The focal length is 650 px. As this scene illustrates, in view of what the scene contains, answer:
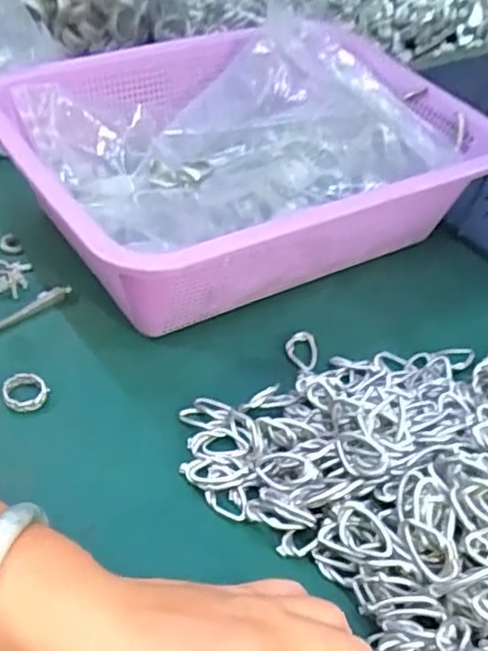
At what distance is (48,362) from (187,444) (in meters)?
0.101

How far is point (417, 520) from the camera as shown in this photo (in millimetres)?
281

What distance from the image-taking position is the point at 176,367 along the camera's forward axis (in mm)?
397

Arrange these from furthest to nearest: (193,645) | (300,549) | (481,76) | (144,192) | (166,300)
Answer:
(481,76) → (144,192) → (166,300) → (300,549) → (193,645)

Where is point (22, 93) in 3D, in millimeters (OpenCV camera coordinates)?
(-149, -148, 466)

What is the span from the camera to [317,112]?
0.492 m

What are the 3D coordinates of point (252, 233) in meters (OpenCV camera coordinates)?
(0.003, -0.044, 0.363)

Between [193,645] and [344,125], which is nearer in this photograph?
[193,645]

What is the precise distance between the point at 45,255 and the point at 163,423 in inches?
6.50

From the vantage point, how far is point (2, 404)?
1.160 ft

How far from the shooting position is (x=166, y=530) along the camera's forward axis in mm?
312

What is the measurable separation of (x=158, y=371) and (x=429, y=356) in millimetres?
170

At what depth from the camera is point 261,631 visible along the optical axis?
20.7 centimetres

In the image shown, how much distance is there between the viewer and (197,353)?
407 millimetres

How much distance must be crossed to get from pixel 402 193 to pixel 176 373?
0.167 metres

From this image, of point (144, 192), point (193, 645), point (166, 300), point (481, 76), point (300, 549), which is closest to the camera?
point (193, 645)

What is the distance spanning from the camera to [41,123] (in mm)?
461

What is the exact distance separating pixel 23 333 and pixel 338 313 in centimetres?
20.5

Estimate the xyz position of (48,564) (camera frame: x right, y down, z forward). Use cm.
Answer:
(-7.1, 8.6, 21.7)

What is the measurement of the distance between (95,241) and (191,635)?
0.208 m

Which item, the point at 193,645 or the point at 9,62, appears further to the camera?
the point at 9,62

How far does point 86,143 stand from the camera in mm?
473
